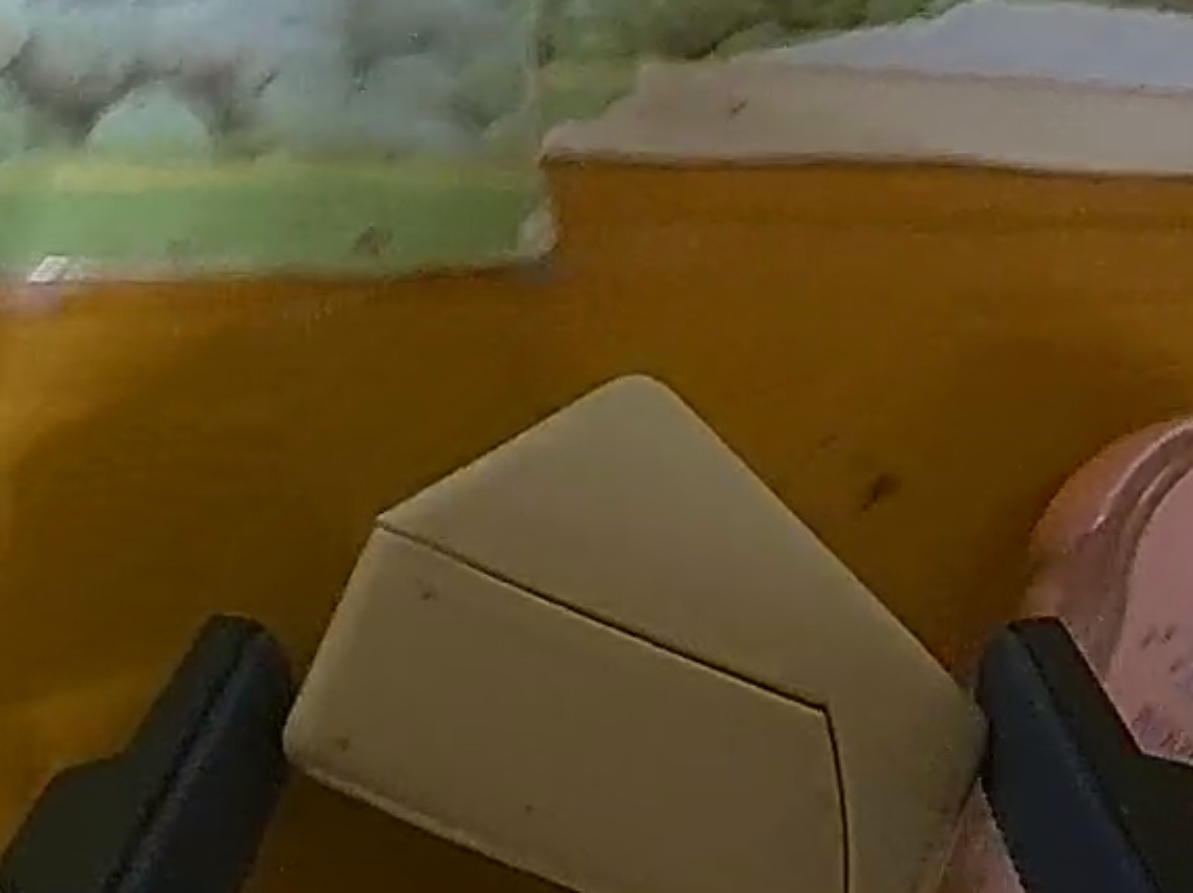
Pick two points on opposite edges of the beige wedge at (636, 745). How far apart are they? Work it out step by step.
Real size ≈ 4.0 cm
Edge pixels: (567, 890), (764, 482)
Apparent size = √((764 - 567)² + (890 - 482)²) = 453 px
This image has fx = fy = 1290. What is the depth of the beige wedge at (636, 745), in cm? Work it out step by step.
Distance from the camera = focal length × real size / apparent size = 1290 × 4.0 / 453 = 11.4 cm
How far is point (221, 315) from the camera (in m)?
0.13
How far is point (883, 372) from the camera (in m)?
0.14
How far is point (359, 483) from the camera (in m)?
0.13
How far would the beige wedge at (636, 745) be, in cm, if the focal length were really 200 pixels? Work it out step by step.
Distance from the camera = focal length × real size / apparent size = 200 × 4.0 / 453 = 1.8 cm
